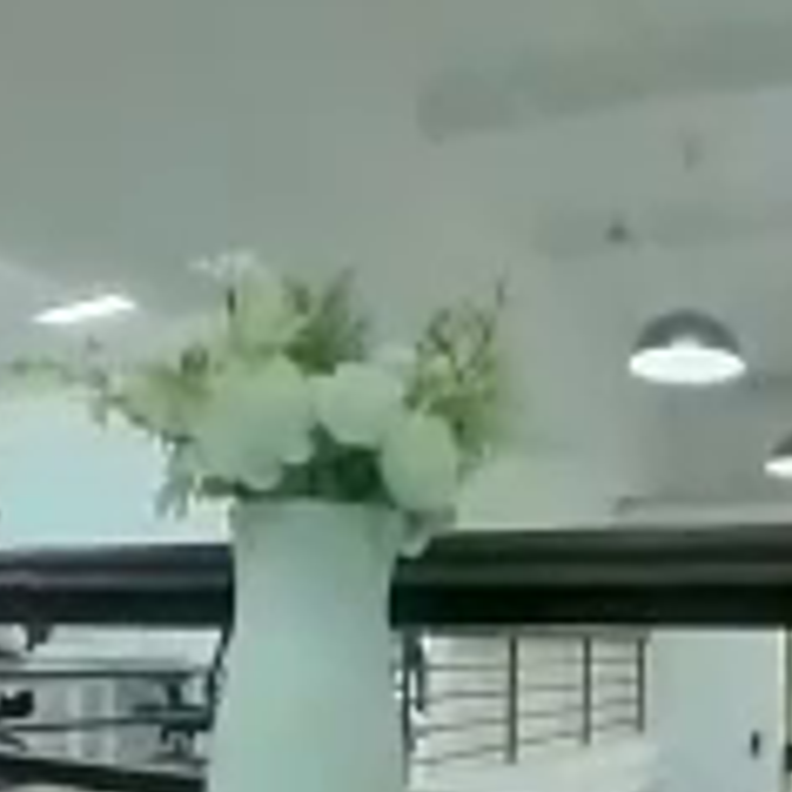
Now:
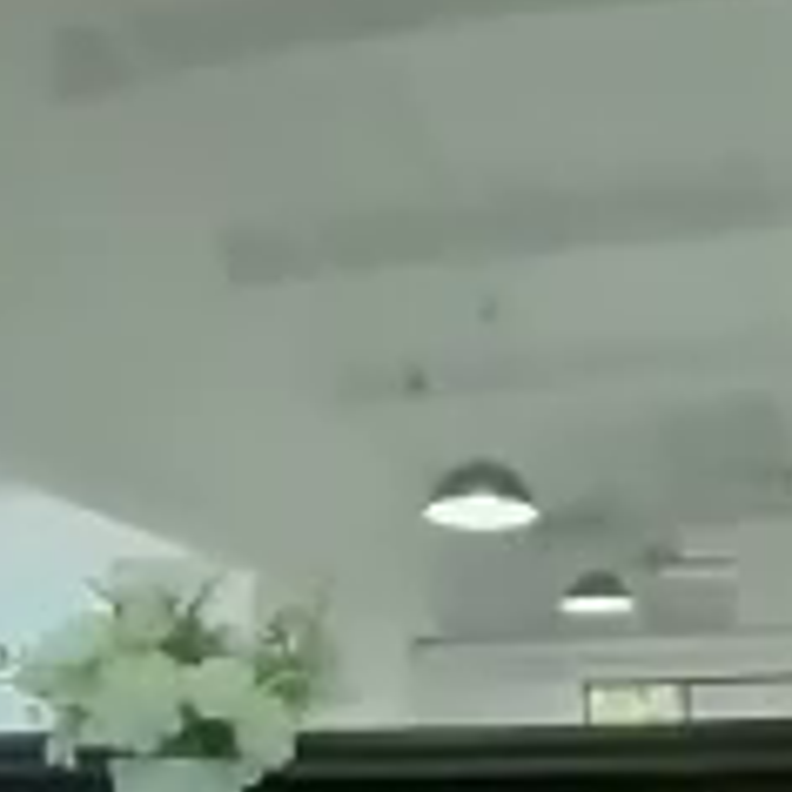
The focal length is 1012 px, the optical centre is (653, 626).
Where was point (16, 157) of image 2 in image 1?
[202, 13]
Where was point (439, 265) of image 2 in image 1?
[639, 107]
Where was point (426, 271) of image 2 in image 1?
[625, 114]
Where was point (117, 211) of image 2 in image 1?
[307, 63]
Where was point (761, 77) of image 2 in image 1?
out of view
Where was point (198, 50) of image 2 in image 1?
out of view
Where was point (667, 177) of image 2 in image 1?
out of view
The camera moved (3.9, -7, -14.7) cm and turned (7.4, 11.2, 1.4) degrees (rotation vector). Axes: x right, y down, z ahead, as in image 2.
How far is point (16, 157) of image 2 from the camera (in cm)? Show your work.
In image 1: (202, 13)
Lens distortion: too large to triangulate
Estimated depth ≈ 399.9 cm
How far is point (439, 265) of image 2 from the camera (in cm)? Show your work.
In image 1: (639, 107)
Lens distortion: too large to triangulate
Estimated depth ≈ 529.6 cm
